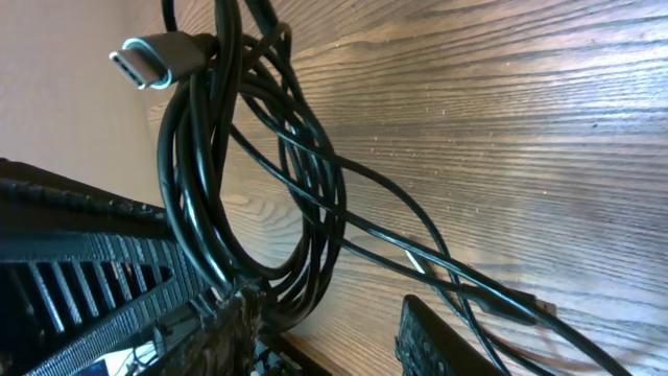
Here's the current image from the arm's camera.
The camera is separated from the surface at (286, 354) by 44.8 cm.
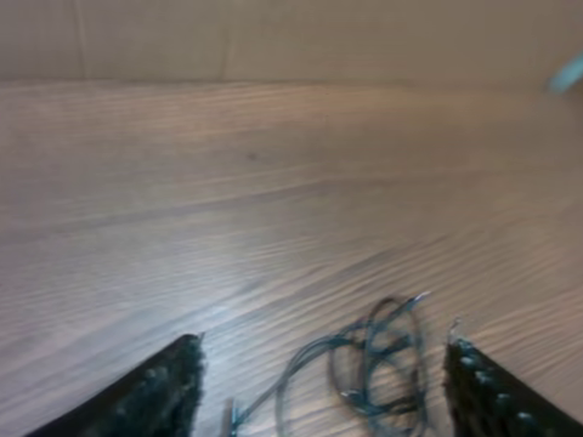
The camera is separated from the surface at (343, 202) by 46.7 cm.
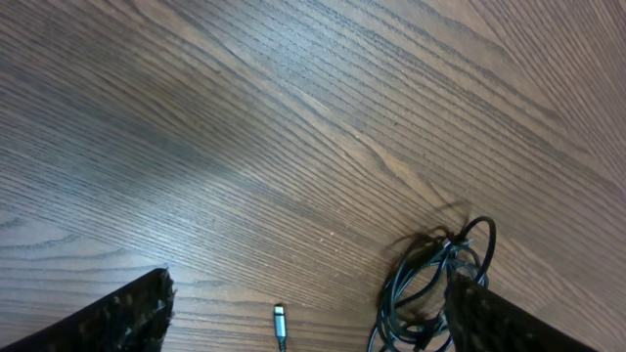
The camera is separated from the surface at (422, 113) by 25.5 cm.
